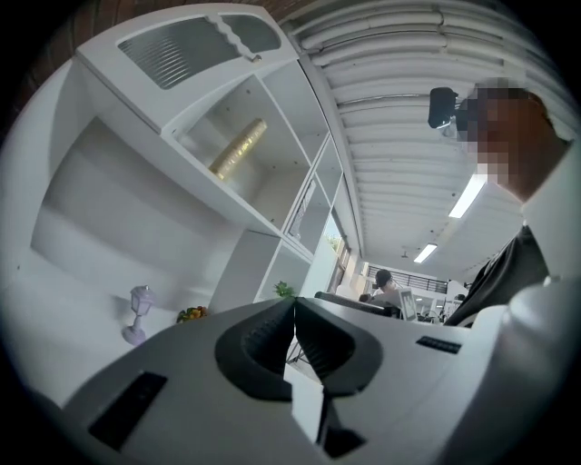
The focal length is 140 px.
What's the camera depth reading for the book at pixel column 302, row 211, in m? Format: JSON
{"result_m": 0.515}
What's the camera depth reading for pixel column 220, row 272, in m? Format: JSON
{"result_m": 0.597}
From the camera, how far is pixel column 250, row 233, in m? Format: JSON
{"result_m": 0.542}
